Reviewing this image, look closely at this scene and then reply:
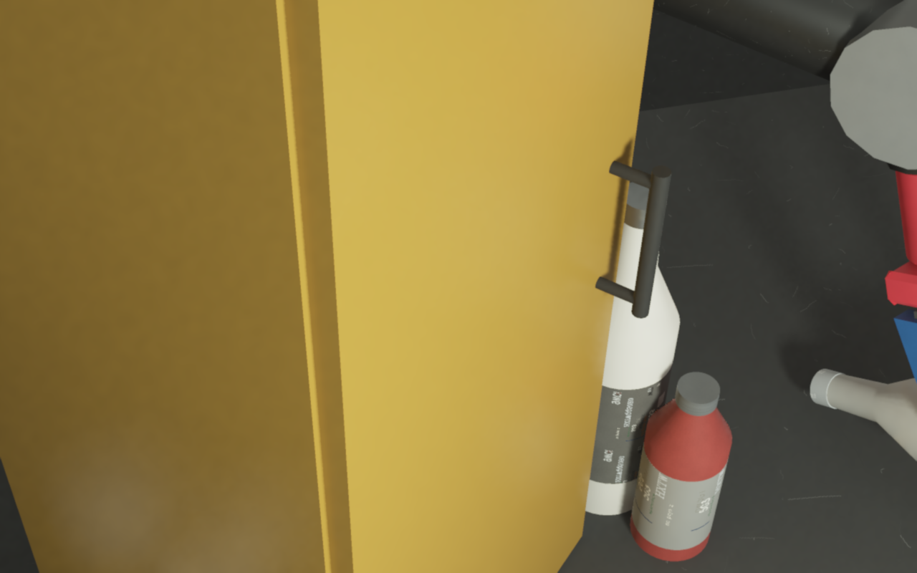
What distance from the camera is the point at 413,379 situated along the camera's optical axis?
0.66 m

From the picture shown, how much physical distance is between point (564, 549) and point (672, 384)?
216 mm

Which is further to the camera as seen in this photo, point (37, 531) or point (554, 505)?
point (554, 505)

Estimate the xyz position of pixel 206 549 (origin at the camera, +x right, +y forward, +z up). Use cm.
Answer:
(-13.7, 75.6, -14.2)

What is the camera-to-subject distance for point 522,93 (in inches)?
25.17

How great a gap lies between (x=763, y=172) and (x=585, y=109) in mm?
736

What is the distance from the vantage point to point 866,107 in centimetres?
92.8

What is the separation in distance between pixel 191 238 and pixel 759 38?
0.50 meters

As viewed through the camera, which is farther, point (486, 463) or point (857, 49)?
point (857, 49)

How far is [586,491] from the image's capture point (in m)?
1.04

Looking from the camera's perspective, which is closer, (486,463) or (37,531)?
(486,463)

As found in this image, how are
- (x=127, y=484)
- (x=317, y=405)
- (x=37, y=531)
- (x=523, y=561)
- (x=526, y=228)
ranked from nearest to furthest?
(x=317, y=405), (x=526, y=228), (x=127, y=484), (x=37, y=531), (x=523, y=561)

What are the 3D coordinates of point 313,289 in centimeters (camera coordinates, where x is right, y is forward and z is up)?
(-5.8, 55.9, -0.1)

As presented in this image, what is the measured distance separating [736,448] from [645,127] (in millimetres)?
433

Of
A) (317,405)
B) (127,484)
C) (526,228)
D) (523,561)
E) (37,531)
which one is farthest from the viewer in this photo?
(523,561)

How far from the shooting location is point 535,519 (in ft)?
3.11

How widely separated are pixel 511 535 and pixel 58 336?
1.132 ft

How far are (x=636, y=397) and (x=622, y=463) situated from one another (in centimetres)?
7.6

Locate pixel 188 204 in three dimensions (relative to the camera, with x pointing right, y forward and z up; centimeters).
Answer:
(-10.9, 56.4, 3.3)

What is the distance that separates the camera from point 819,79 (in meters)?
2.83

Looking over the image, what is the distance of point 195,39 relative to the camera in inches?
19.61

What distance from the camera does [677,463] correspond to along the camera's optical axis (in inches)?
39.19

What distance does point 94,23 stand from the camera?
525mm
